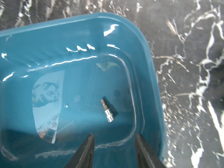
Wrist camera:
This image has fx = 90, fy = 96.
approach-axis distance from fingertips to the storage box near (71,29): 67 millimeters
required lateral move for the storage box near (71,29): left
